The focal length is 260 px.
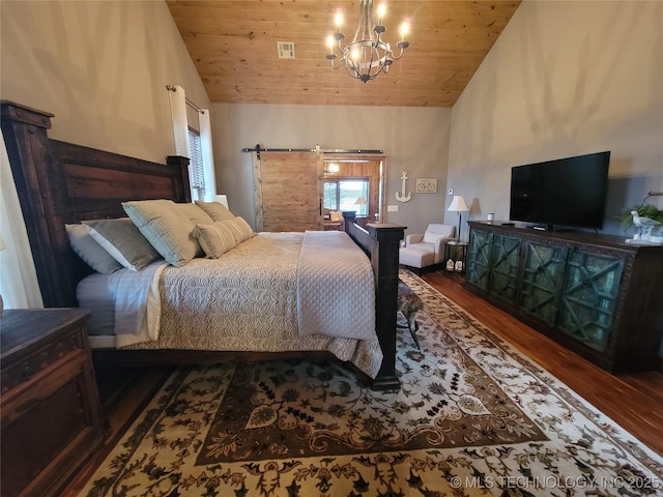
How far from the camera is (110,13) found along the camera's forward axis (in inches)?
86.4

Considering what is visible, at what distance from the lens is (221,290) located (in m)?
1.56

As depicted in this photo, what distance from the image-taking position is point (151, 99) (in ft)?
9.11

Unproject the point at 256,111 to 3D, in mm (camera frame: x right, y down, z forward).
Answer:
(-1316, -2405, 4641)

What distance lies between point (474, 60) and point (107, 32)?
15.0 ft

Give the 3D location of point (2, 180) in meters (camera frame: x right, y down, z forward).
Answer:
(-1.51, -0.31, 1.22)

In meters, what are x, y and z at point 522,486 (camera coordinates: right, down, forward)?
(0.83, 1.03, 1.14)

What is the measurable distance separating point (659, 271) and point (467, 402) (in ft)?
5.20

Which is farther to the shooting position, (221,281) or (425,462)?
(221,281)

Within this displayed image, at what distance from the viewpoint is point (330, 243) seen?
2.30 meters

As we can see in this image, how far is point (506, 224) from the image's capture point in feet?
10.3

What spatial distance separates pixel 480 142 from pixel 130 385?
16.8 ft

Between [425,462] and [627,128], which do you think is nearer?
[425,462]

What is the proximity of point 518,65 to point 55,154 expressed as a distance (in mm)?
4769

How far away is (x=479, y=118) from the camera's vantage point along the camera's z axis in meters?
4.20

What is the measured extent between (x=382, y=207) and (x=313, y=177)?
4.85ft

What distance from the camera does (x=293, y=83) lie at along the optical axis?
14.0 ft

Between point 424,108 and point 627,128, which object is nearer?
point 627,128

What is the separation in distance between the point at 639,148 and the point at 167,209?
3675 mm

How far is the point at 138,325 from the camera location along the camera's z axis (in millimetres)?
1537

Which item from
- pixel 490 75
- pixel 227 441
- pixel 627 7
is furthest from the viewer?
pixel 490 75

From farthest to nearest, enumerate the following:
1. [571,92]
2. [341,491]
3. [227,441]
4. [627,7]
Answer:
[571,92]
[627,7]
[227,441]
[341,491]

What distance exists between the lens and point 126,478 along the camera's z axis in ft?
3.86
